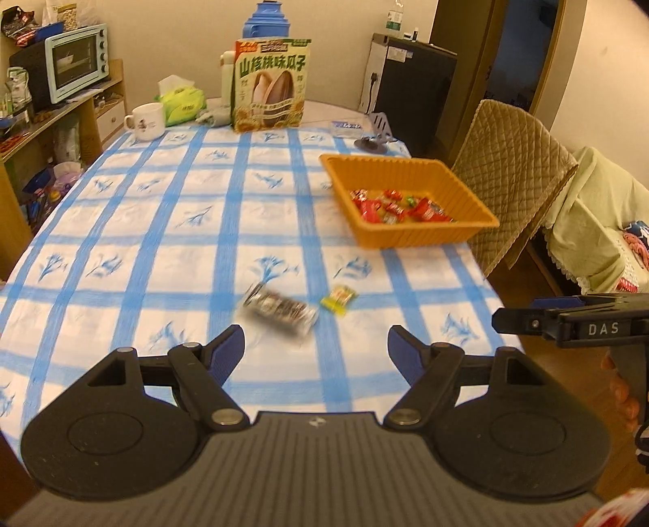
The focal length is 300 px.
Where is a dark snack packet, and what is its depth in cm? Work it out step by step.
Pixel: (280, 310)
Endpoints: (246, 294), (313, 324)
Size in pixels = √((313 − 246)² + (324 − 294)²) = 73 px
Physical size ≈ 8.6 cm
Distance from the camera = focal length × physical size / size in pixels = 300 × 8.6 / 73 = 35.3 cm
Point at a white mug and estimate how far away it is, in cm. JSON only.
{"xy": [146, 121], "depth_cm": 61.5}
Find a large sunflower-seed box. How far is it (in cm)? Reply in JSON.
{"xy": [270, 85], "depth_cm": 66.2}
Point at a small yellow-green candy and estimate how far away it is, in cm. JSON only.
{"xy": [339, 299], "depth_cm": 37.2}
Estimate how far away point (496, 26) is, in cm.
174.9
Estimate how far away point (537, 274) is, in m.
1.67
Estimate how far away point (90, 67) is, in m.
0.91
